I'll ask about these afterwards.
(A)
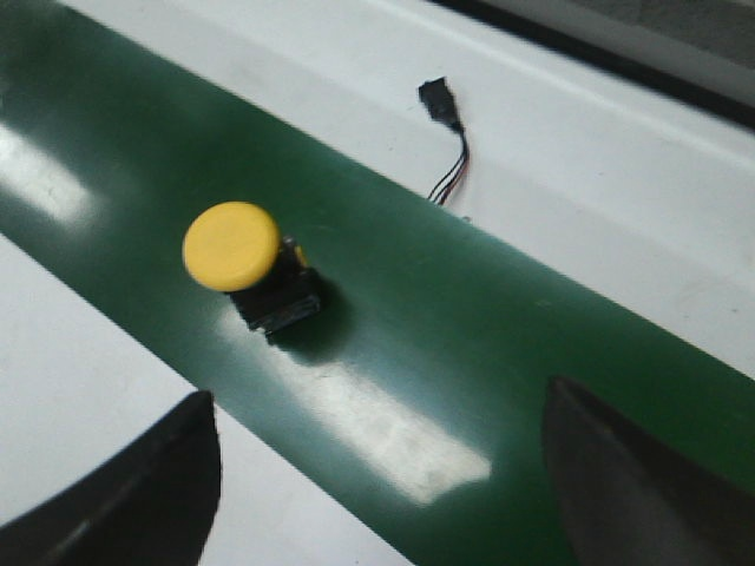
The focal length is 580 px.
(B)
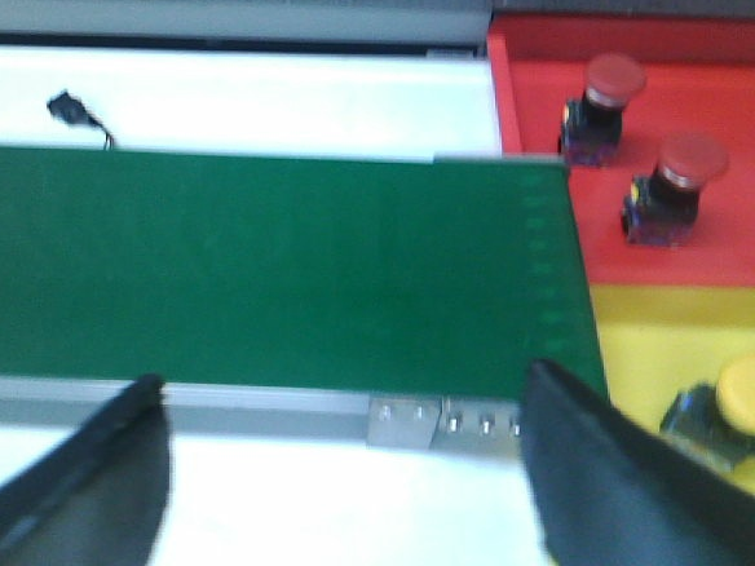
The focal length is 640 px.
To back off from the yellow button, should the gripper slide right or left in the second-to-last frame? right
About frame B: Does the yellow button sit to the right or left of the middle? right
